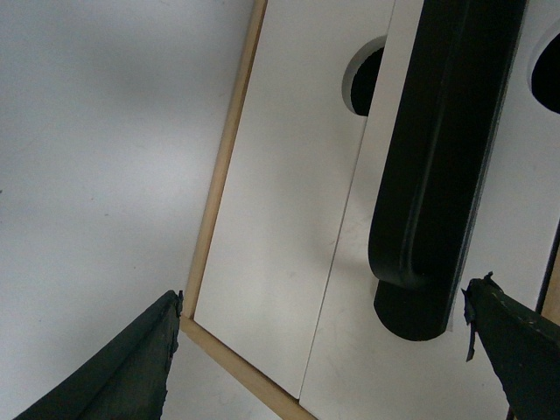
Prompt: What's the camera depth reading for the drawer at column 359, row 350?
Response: 0.13 meters

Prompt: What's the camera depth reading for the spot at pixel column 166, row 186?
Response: 0.22 meters

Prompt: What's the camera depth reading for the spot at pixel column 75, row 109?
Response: 0.18 meters

